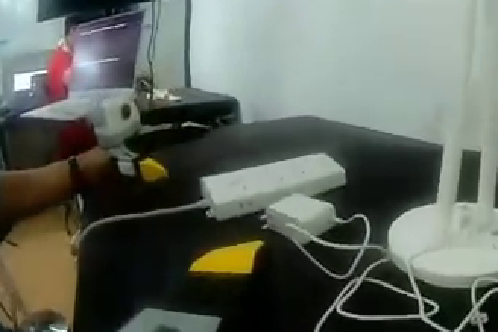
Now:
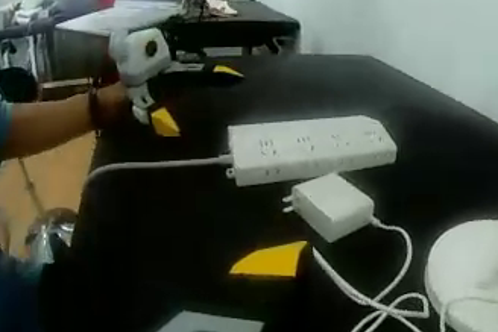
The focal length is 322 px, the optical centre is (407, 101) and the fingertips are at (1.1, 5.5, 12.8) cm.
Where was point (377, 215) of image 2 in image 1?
[338, 215]
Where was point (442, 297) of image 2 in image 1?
[405, 257]
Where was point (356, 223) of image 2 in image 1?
[321, 225]
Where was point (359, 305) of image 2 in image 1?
[336, 279]
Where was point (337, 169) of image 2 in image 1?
[300, 192]
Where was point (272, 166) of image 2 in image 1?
[245, 199]
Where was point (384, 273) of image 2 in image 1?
[354, 253]
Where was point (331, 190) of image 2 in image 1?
[296, 203]
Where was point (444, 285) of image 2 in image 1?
[404, 247]
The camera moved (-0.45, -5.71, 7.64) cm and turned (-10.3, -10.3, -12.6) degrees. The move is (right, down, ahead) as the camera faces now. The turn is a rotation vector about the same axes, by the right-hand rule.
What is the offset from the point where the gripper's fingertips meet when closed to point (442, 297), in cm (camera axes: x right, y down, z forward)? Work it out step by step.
Same point in image 1: (405, 257)
Lens distortion: too large to triangulate
Depth ~ 21.0 cm
Right of the camera ~ 2.6 cm
Down from the camera ~ 14.9 cm
Offset = (right, down, depth) - fingertips = (2.6, 14.9, 21.0) - (1.1, 5.5, 12.8) = (1.5, 9.4, 8.2) cm
Would closing now pinch that exact spot? no
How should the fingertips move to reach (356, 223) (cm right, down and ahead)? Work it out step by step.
Same point in image 1: (321, 225)
Lens distortion: significant, but it mostly cancels in the depth
Corrected for the turn = (321, 225) rotated by (10.3, 10.3, 12.6) degrees = (366, 146)
Disparity in y = 146 - 223 = -77 px
Pixels from centre = 146 - 101 = 45 px
Depth = (focal length * move down - pixels from centre * move ahead) / disparity = (322 * (-5.71) - 45 * 7.64) / (-77) = (-1838.62 - 343.8) / (-77) = -2182.42 / (-77) = 28.3 cm
Right of the camera ~ -4.8 cm
Down from the camera ~ 11.4 cm
Offset = (right, down, depth) - fingertips = (-4.8, 11.4, 28.3) - (1.1, 5.5, 12.8) = (-5.9, 5.9, 15.5) cm
Would closing now pinch that exact spot? no
